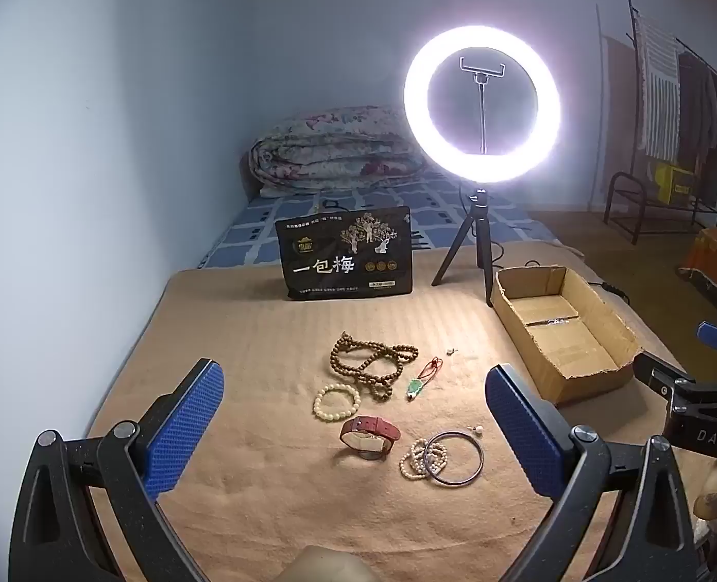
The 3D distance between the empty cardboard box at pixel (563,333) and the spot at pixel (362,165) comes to 0.996 m.
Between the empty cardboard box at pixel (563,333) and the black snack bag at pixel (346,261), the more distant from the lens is the black snack bag.
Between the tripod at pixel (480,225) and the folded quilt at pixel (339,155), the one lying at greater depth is the folded quilt.
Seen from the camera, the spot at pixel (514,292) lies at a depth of 0.536 m.
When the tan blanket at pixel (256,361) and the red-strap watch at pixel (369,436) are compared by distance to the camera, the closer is the red-strap watch.
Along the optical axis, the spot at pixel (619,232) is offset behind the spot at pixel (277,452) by 1.214 m.
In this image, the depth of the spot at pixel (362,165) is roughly 1.197 m.
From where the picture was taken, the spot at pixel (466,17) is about 1.180 m away.
